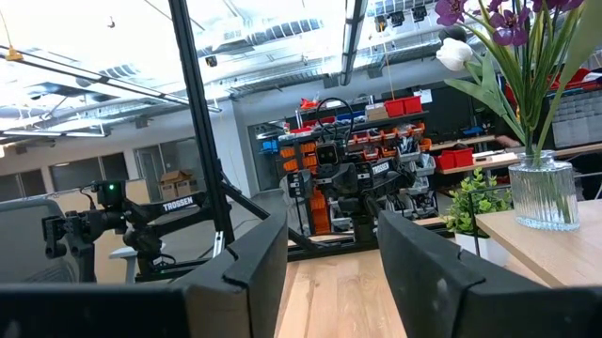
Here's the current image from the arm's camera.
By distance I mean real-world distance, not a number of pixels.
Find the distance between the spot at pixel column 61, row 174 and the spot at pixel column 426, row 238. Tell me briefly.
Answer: About 6.19 metres.
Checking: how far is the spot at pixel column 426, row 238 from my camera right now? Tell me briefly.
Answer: 0.08 metres, roughly.
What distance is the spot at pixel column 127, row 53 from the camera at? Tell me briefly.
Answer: Roughly 3.67 metres.
